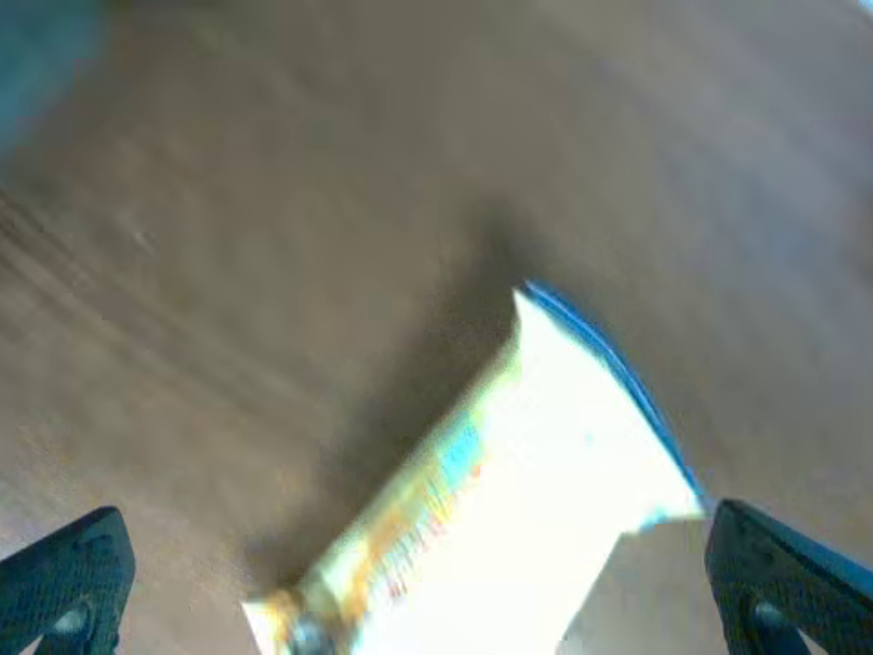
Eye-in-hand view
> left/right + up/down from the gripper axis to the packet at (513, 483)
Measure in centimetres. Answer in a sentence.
It's 4 centimetres right and 10 centimetres down in the gripper's frame.
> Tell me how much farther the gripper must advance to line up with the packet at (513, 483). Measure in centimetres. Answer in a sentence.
That'd be 13 centimetres.
